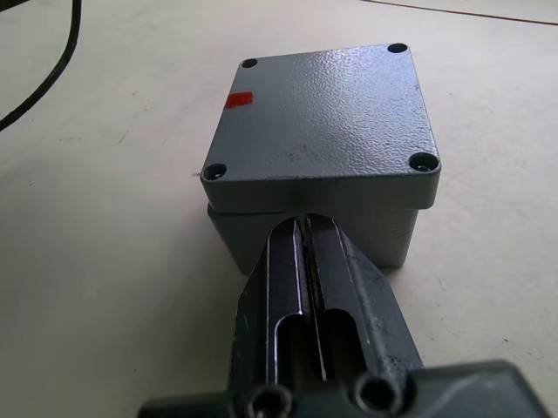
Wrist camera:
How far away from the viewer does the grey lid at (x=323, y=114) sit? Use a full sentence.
Looking through the camera, the grey lid at (x=323, y=114) is about 4.5 inches away.
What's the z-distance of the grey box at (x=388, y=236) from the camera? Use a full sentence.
From the viewpoint of this photo, the grey box at (x=388, y=236) is 4.5 inches away.
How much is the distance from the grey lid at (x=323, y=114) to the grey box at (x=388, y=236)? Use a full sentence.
The grey box at (x=388, y=236) lies at a distance from the grey lid at (x=323, y=114) of about 1.8 inches.
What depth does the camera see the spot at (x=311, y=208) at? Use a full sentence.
From the viewpoint of this photo, the spot at (x=311, y=208) is 4.1 inches away.
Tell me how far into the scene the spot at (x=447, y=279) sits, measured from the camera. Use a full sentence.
In camera coordinates, the spot at (x=447, y=279) has a depth of 5.3 inches.
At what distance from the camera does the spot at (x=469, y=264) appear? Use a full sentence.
The camera's distance to the spot at (x=469, y=264) comes out to 5.4 inches.
